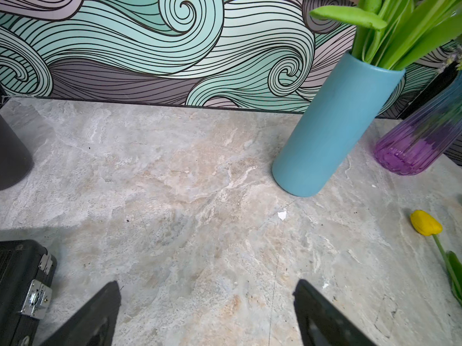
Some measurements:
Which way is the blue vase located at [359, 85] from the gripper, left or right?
I'm going with right.
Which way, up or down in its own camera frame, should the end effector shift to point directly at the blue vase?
Up, in the camera frame.
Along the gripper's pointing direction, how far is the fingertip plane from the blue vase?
193 millimeters more.
